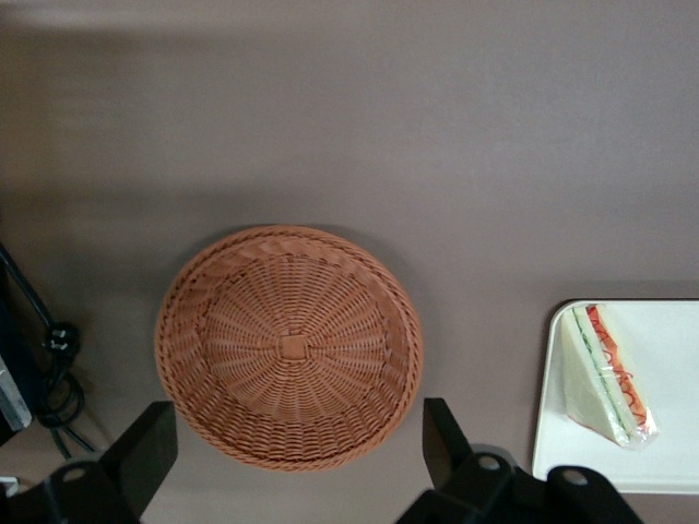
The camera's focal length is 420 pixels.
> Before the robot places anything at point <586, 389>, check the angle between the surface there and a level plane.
84 degrees
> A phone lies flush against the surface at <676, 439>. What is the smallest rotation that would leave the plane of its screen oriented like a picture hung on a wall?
89 degrees
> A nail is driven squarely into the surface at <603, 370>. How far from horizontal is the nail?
34 degrees
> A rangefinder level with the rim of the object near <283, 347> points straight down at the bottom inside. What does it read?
46 millimeters
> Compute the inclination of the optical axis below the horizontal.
75 degrees
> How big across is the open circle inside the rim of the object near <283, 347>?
274 millimeters
